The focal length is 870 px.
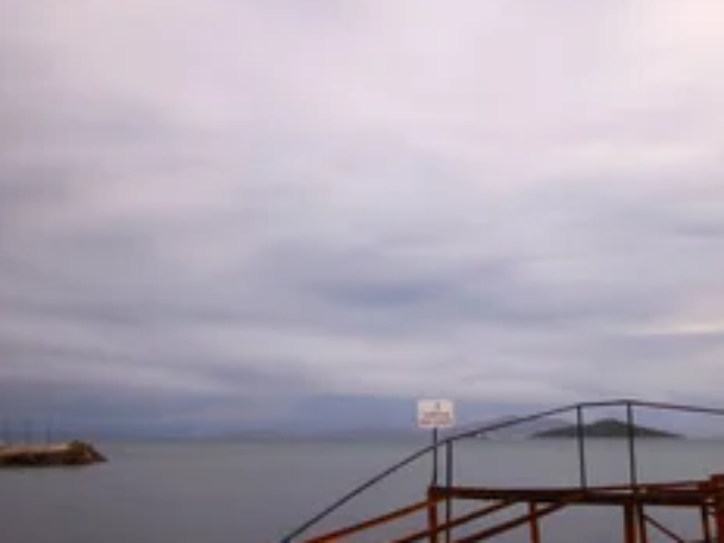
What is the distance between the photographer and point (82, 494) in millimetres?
73911

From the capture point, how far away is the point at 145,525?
49.4 metres

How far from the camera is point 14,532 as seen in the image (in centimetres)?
4276

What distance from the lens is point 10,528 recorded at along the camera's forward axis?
44068 mm

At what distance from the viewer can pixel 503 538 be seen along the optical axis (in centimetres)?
4067

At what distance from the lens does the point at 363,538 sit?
40094 millimetres

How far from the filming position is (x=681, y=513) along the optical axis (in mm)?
45466
